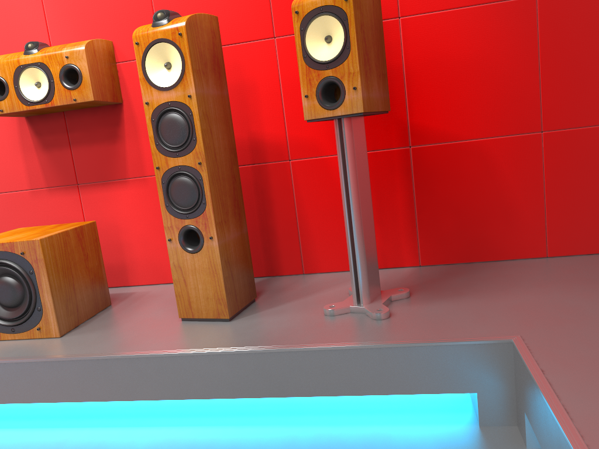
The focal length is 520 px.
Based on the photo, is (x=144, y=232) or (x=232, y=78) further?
(x=144, y=232)

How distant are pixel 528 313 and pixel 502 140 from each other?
30.7 inches

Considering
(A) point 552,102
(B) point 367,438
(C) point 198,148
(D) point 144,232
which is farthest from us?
(D) point 144,232

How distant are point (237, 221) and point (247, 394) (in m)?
0.62

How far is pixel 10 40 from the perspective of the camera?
2.31 metres

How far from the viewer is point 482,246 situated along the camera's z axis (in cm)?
212

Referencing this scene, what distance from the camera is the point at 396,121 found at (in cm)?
209

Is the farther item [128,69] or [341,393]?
[128,69]

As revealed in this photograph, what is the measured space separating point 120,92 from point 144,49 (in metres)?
0.64

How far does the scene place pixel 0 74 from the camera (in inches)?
82.6

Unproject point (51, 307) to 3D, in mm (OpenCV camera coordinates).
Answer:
(-865, 291, 1812)

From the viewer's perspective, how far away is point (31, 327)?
1.84 meters

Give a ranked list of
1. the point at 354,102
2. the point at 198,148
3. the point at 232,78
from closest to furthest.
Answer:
the point at 354,102, the point at 198,148, the point at 232,78

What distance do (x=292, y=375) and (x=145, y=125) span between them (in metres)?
1.33

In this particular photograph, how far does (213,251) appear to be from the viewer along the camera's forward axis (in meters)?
1.75

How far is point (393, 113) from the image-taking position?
208 centimetres

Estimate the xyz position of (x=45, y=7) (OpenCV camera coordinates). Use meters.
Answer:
(-1.10, -0.94, 2.25)

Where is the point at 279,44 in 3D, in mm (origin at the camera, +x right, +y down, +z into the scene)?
(-82, -731, 2109)

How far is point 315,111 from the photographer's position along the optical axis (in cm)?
161

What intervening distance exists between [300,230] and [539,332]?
109 centimetres

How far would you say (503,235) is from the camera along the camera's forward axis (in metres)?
2.10

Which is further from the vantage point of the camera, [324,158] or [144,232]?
[144,232]

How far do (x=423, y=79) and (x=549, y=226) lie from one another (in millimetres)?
766
